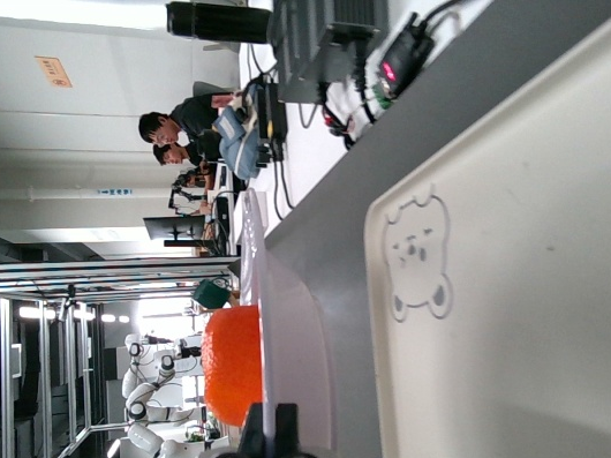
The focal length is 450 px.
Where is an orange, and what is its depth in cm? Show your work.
Position in the image: (231, 339)
Endpoints: (229, 308), (233, 425)
Span in pixels = sqrt((233 - 229)^2 + (425 - 308)^2) = 117 px
Physical span ≈ 5.6 cm
Depth = focal length * physical span / span in pixels = 450 * 5.6 / 117 = 21.5 cm
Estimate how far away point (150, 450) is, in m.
2.58
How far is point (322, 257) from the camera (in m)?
0.63
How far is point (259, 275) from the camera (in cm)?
16.6
